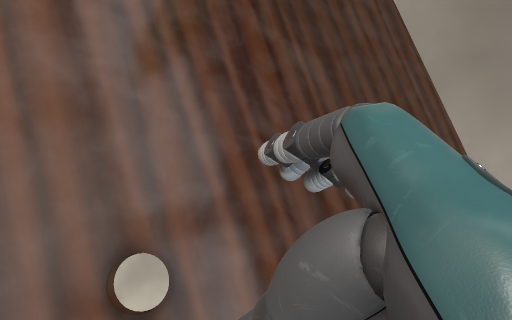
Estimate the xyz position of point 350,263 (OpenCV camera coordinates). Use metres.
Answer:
(0.023, 0.026, 0.094)

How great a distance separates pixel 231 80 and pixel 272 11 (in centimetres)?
16.2

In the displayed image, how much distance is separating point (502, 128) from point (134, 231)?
1.327m

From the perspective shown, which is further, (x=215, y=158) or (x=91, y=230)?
(x=215, y=158)

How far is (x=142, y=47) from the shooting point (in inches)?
15.78

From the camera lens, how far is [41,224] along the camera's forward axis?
11.42 inches

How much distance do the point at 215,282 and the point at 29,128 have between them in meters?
0.206

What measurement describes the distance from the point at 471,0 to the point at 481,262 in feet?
4.912

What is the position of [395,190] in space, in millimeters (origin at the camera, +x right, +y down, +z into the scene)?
(35, 8, 96)

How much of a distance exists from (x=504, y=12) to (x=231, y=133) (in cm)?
121.9

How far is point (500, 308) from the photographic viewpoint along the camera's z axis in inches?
2.54

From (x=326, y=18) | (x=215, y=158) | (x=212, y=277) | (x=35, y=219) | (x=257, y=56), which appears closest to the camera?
(x=35, y=219)

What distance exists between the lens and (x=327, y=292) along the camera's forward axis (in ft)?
0.321

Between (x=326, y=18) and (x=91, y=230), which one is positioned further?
(x=326, y=18)

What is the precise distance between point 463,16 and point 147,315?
4.660 feet

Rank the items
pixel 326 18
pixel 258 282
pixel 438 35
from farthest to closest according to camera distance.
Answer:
1. pixel 438 35
2. pixel 326 18
3. pixel 258 282

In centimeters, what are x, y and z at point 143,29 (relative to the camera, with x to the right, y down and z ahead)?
(-12.1, -14.0, 41.0)

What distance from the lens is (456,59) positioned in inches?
52.93

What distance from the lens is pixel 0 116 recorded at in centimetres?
30.1

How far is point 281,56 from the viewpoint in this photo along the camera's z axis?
20.69 inches

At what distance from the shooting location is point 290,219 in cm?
42.9

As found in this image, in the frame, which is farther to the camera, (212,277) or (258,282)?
(258,282)

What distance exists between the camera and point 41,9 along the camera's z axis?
353 mm
